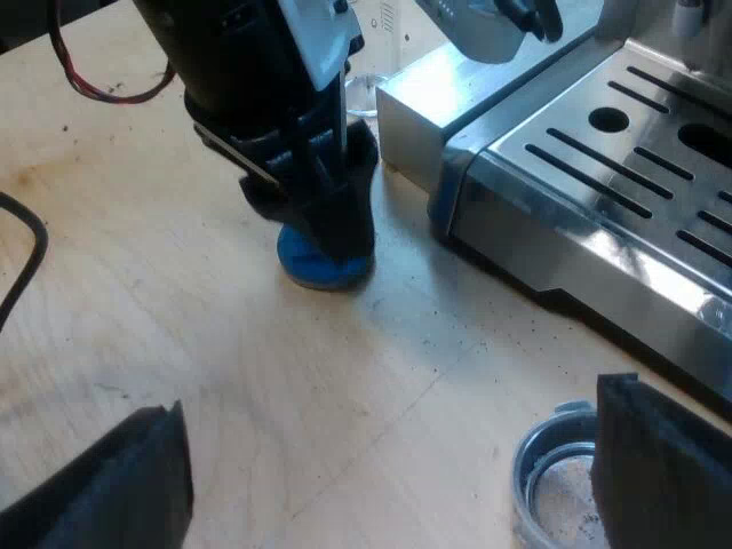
Question: is pixel (540, 57) closer than 91 cm to the camera
Answer: Yes

Question: I need to know which is nearer the camera, the espresso machine at (595, 195) or pixel (114, 472).
Answer: Pixel (114, 472)

Question: Tell me which of pixel (269, 30) and pixel (450, 484) is more distant from the lens.
Answer: Pixel (450, 484)

Question: For pixel (311, 170) and pixel (645, 347), whose distance to the camera is larger?
Answer: Pixel (645, 347)

Question: Find the distance between pixel (20, 483) and the camera.
Answer: 30.4 cm

Question: Give me the depth of the holder at (549, 475).
Answer: 28.9 cm

Question: How far is the holder at (549, 475) away from the espresso machine at (595, 195)?
Answer: 12.2 cm

